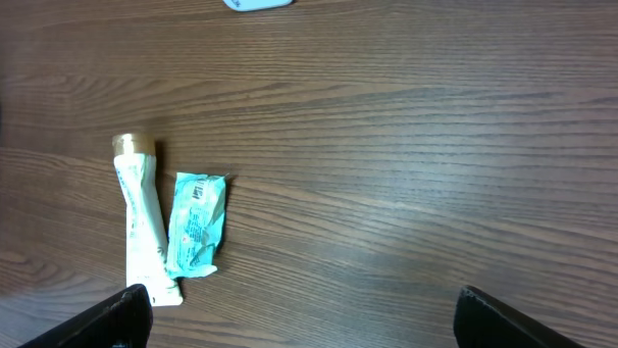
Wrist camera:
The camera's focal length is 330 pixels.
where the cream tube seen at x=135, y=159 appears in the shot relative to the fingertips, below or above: Above.
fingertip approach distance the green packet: 9.8 inches.
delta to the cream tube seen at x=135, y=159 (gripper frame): Left 7.8 inches; down 2.6 inches; forward 11.5 inches.
